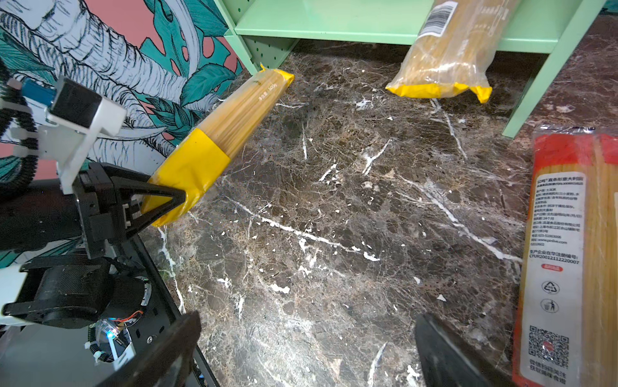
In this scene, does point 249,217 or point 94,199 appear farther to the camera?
point 249,217

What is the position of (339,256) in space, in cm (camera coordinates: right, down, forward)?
(4.6, 7.3, 30.2)

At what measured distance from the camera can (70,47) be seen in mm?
417

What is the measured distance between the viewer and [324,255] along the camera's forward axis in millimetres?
309

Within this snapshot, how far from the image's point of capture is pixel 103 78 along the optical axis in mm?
466

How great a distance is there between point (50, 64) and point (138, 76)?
0.135 meters

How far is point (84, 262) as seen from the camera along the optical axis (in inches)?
11.81

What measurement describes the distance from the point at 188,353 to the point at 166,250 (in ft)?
1.349

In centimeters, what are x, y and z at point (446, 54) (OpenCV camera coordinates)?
(11.3, -11.0, 17.4)

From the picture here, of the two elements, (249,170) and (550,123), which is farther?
(249,170)

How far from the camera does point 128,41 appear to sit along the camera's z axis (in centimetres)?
46.9

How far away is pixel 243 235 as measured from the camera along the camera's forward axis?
0.376 meters

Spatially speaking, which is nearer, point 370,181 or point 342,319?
point 342,319

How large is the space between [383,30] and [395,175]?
175 millimetres

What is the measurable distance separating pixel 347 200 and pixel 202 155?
0.215 metres

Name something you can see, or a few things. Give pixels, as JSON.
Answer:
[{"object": "red-ended spaghetti pack", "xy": [568, 251]}]

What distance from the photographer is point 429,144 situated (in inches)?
12.66

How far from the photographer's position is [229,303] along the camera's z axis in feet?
1.090
